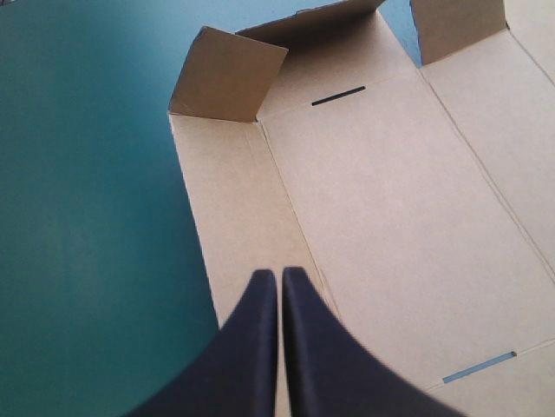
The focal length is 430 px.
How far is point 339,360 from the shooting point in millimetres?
73

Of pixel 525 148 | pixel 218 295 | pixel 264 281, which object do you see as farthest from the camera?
pixel 525 148

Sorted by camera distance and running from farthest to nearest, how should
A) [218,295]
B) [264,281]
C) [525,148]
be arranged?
[525,148], [218,295], [264,281]

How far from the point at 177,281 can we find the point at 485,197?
28.4 centimetres

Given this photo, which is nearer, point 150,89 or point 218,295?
point 218,295

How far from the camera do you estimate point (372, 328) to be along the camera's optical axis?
346mm

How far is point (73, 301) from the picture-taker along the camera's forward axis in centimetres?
37.8

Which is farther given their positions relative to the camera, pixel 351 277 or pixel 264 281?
pixel 351 277

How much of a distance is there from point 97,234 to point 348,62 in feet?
1.03

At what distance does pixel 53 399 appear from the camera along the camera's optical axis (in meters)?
0.34

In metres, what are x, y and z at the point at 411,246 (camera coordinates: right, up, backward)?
(0.119, -0.051, -0.373)

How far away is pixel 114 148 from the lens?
1.470 ft

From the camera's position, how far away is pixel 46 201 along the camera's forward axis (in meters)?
0.42

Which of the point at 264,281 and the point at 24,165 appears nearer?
the point at 264,281

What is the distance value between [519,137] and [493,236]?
0.352 ft

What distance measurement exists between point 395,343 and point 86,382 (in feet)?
0.81

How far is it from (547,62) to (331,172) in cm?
25.5

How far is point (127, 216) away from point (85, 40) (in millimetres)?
252

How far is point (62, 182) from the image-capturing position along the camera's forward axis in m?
0.43

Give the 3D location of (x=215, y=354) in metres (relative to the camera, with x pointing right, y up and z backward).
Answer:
(-0.010, -0.030, -0.076)

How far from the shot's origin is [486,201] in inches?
15.14

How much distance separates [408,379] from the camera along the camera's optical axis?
328 mm

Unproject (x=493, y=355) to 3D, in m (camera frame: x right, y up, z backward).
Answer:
(0.167, -0.128, -0.329)
